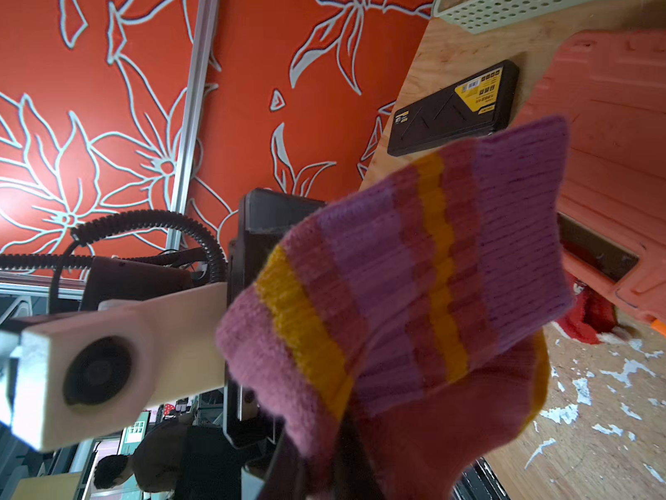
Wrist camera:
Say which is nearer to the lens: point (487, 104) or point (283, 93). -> point (487, 104)
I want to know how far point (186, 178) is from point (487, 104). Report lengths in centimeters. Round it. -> 60 cm
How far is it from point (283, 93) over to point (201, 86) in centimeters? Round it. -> 17 cm
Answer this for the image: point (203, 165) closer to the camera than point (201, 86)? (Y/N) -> N
